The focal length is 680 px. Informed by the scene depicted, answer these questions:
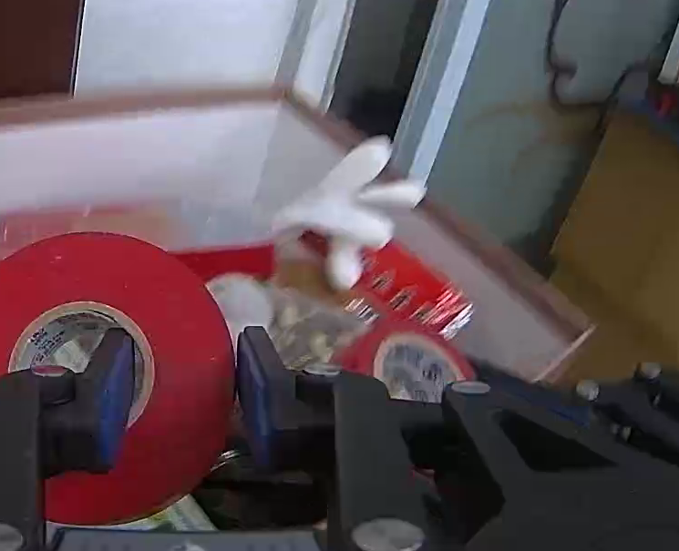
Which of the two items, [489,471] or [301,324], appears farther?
[301,324]

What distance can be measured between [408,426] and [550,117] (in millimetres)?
872

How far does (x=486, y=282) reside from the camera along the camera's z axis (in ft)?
1.201

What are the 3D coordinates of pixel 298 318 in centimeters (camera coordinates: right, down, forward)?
(-1.5, 1.6, 25.5)

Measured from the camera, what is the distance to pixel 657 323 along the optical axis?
974 mm

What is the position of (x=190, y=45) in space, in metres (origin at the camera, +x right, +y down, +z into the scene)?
(-0.103, -0.163, 0.452)

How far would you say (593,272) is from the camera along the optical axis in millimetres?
1037

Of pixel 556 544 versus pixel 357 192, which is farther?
pixel 357 192

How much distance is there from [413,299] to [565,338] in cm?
8.2

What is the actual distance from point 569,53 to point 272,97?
1.801 ft

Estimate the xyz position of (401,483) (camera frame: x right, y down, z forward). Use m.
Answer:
(0.008, 0.024, 0.076)

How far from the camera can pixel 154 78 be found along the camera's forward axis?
1.474 feet

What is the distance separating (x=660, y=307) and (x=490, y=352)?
73.1cm

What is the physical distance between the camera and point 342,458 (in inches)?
3.18

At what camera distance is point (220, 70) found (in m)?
0.485

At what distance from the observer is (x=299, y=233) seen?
34.4 centimetres

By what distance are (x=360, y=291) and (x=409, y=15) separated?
189.5 centimetres

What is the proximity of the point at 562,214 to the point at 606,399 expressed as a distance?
0.962m

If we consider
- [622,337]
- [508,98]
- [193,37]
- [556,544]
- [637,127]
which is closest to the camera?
[556,544]

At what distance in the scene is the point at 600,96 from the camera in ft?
3.239

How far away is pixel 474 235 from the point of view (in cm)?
36.9

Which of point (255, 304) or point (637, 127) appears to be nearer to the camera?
point (255, 304)

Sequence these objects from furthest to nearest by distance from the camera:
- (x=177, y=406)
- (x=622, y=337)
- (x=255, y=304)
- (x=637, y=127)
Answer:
1. (x=622, y=337)
2. (x=637, y=127)
3. (x=255, y=304)
4. (x=177, y=406)
